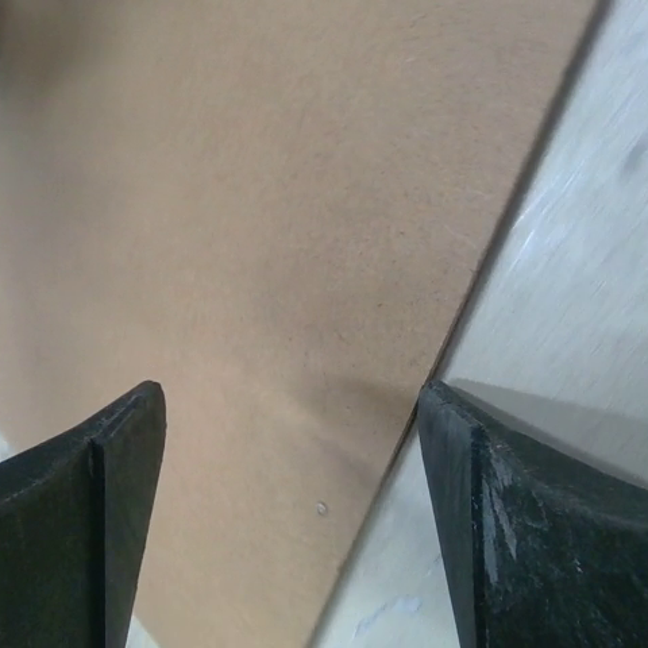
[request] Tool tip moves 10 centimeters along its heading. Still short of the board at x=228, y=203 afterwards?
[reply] No
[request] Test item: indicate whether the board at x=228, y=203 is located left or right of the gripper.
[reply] left
